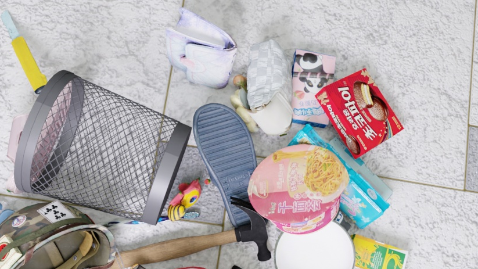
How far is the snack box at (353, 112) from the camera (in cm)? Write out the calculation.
Endpoints: (338, 79), (379, 144)
Actual size ≈ 15.6 cm
Apparent size = √((379 − 338)² + (144 − 79)²) = 77 px
Focal length ≈ 530 px
Depth = focal length × actual size ÷ apparent size = 530 × 15.6 ÷ 77 = 107.4 cm
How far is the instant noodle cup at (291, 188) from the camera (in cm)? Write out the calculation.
Endpoints: (247, 188), (345, 188)
Actual size ≈ 18.2 cm
Apparent size = 345 − 247 = 98 px
Depth = focal length × actual size ÷ apparent size = 530 × 18.2 ÷ 98 = 98.4 cm
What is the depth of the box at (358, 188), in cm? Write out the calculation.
Endpoints: (294, 136), (377, 219)
Actual size ≈ 23.6 cm
Apparent size = √((377 − 294)² + (219 − 136)²) = 117 px
Depth = focal length × actual size ÷ apparent size = 530 × 23.6 ÷ 117 = 106.9 cm
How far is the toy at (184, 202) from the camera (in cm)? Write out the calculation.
Endpoints: (196, 179), (173, 221)
Actual size ≈ 9.0 cm
Apparent size = √((196 − 173)² + (221 − 179)²) = 48 px
Depth = focal length × actual size ÷ apparent size = 530 × 9.0 ÷ 48 = 99.4 cm
